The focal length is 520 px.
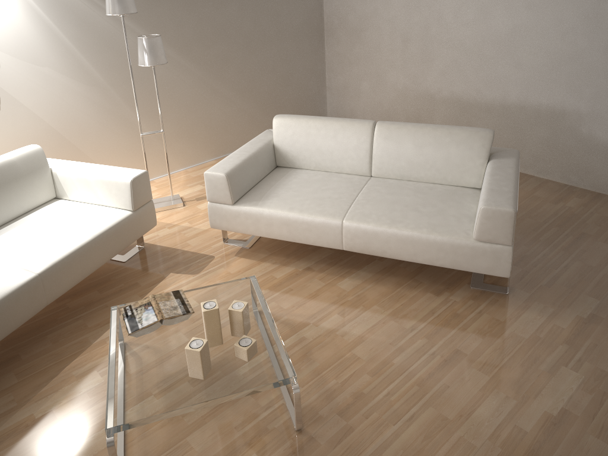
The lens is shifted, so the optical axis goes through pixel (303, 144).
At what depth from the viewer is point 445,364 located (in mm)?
2353

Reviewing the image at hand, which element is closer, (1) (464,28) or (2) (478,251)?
(2) (478,251)

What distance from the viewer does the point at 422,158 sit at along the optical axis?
3244 mm

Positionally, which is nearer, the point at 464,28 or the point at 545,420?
the point at 545,420

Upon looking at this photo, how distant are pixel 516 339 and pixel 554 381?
0.27m

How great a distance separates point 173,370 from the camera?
205 cm

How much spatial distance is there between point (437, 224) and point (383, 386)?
0.89 m

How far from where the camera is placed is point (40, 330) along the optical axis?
2710 millimetres

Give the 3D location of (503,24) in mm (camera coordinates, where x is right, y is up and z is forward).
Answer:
(1582, 952, 4117)

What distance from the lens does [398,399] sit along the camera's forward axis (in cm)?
218

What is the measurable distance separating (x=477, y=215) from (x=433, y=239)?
0.88 feet

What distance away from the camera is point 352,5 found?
17.1 ft

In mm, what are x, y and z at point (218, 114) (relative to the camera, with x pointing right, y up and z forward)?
(-801, 281, 4888)

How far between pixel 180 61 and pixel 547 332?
3.41 metres

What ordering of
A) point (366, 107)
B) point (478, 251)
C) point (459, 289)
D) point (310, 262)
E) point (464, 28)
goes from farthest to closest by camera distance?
point (366, 107), point (464, 28), point (310, 262), point (459, 289), point (478, 251)

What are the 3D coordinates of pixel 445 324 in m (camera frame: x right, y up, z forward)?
(0.71, -0.90, 2.60)

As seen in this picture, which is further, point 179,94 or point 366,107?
point 366,107

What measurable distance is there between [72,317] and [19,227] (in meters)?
0.61

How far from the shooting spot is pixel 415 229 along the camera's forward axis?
2.76 metres

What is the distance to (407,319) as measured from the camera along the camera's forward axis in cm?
265

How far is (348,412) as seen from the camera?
2.13 m

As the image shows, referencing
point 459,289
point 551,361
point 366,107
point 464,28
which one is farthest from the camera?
point 366,107

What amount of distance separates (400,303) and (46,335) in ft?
6.06
